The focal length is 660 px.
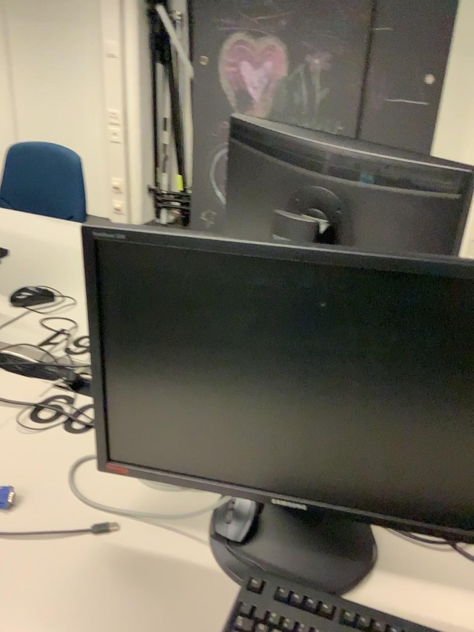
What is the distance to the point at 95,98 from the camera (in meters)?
4.22

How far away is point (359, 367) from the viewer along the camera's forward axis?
78 cm

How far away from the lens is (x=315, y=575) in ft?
2.95

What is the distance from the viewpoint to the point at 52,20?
4140 mm

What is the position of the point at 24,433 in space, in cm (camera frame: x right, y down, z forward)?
(-38, 21, 117)

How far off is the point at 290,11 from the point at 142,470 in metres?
3.21

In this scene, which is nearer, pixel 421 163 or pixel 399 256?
pixel 399 256

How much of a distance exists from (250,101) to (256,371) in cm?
335

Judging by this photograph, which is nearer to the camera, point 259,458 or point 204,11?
point 259,458

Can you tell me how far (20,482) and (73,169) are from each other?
1.48m

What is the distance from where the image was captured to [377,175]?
1265mm

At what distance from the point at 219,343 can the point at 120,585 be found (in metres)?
0.37

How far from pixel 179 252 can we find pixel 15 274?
45.6 inches

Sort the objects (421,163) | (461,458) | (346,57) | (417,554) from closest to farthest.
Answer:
(461,458), (417,554), (421,163), (346,57)

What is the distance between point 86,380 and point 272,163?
599 mm

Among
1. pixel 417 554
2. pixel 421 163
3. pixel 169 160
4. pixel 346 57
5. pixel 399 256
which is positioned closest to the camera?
pixel 399 256

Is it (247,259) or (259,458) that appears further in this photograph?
(259,458)

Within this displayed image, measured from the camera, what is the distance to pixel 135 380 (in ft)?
2.84

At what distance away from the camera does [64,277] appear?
1781 mm

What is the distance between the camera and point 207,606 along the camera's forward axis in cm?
86

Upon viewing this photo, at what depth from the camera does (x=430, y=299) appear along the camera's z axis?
0.73m

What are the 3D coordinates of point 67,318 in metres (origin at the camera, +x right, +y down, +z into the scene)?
(-0.41, 0.01, 1.58)

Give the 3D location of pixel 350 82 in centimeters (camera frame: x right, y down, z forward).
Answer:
(62, -128, 366)
